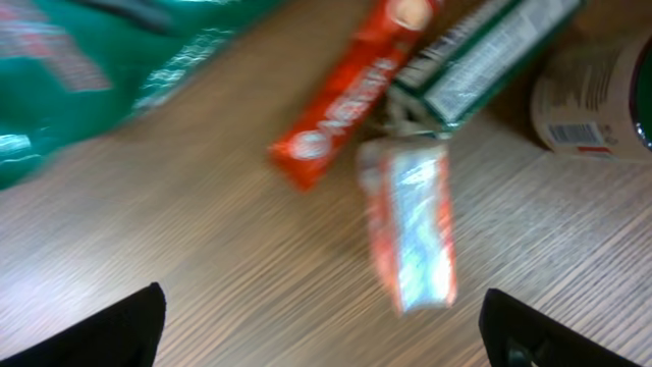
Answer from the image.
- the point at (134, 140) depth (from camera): 0.168 metres.
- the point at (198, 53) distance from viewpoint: 0.158 metres.
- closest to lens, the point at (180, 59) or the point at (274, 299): The point at (180, 59).
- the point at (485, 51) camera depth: 0.150 metres.
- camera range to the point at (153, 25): 0.146 metres.
